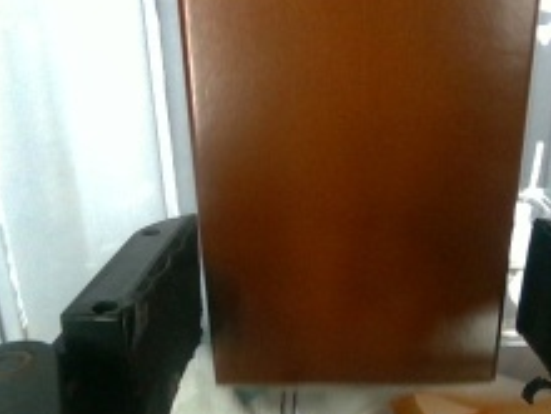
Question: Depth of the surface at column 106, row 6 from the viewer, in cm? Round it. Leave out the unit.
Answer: 14

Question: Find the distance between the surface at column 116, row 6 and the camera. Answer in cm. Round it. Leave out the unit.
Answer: 14

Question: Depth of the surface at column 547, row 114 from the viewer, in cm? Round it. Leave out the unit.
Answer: 14

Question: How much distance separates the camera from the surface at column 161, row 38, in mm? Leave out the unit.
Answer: 138

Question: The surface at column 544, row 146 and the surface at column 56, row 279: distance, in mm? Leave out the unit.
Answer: 141

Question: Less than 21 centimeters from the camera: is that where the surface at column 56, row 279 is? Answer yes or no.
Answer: Yes

